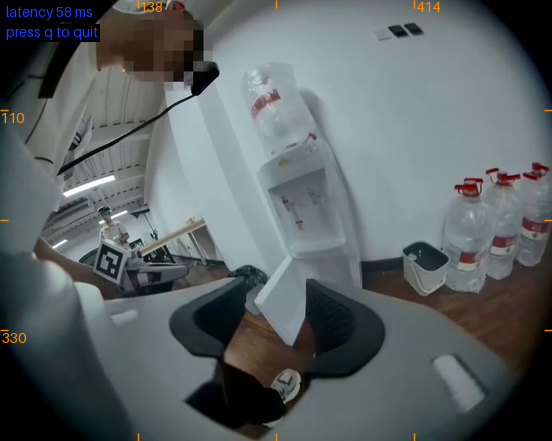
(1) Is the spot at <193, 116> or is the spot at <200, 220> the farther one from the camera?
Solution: spot at <200, 220>
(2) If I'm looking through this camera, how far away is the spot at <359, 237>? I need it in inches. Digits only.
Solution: 27.6
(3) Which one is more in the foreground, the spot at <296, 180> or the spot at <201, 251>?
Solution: spot at <296, 180>
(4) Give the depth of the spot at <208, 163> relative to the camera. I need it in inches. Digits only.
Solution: 30.9
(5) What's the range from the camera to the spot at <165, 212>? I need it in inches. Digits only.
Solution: 87.2
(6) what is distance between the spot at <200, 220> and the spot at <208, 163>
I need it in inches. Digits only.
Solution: 29.2
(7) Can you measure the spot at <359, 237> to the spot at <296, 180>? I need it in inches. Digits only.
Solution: 21.2
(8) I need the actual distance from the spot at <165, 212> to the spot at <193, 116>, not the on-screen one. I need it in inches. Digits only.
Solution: 92.5
